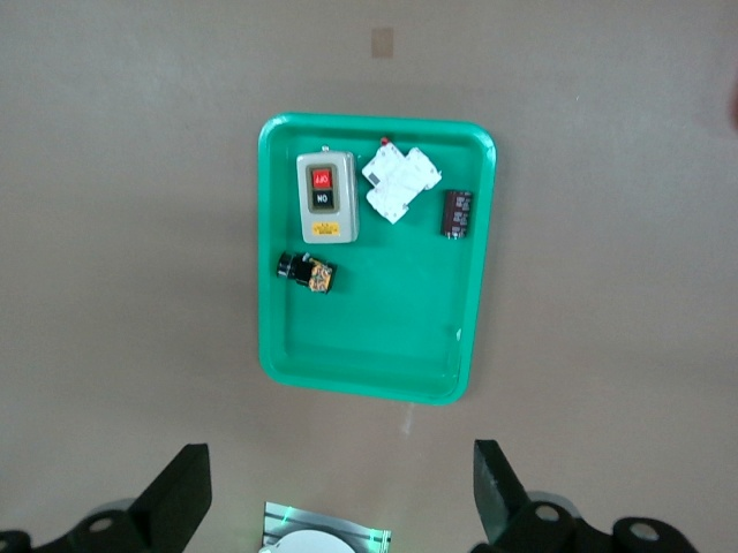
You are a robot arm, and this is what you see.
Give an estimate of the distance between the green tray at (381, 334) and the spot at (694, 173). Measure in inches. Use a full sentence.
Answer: The direct distance between the green tray at (381, 334) and the spot at (694, 173) works out to 15.3 inches.
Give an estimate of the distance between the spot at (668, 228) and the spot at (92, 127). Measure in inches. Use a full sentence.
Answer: The direct distance between the spot at (668, 228) and the spot at (92, 127) works out to 27.3 inches.
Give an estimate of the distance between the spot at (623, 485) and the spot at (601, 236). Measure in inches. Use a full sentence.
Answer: The direct distance between the spot at (623, 485) and the spot at (601, 236) works out to 13.1 inches.
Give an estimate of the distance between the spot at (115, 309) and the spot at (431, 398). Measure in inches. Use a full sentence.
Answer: The direct distance between the spot at (115, 309) and the spot at (431, 398) works out to 17.8 inches.
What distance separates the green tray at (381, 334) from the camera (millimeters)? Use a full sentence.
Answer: The depth of the green tray at (381, 334) is 568 millimeters.
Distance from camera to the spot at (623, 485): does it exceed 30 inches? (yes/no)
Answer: no
